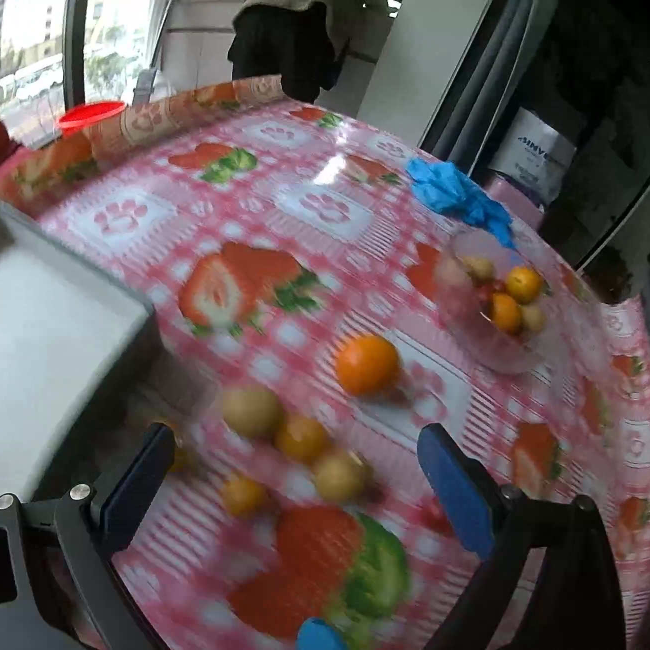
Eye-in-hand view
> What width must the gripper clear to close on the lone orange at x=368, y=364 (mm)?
Around 34 mm across.
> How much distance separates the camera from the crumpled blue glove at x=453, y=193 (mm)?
298 mm, roughly.
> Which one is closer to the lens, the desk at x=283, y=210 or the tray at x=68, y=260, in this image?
The tray is nearer the lens.
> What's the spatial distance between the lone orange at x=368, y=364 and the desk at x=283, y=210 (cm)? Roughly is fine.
The distance is about 16 cm.
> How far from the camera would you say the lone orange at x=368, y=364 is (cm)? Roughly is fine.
About 14 cm from the camera.
